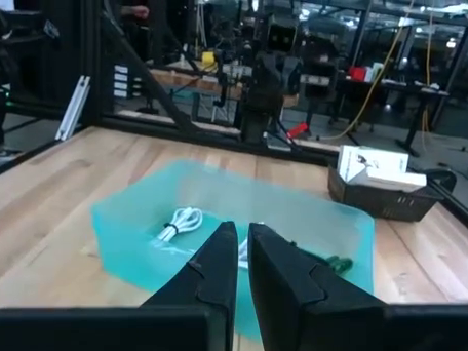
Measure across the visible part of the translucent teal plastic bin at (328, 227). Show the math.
Real span ≈ 28.8 cm
Opposite edges: (93, 225), (372, 227)
Span in pixels = √((372 - 93)² + (227 - 225)²) = 279 px
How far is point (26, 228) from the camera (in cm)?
37.7
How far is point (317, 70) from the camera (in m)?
0.532
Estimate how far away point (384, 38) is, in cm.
389.6
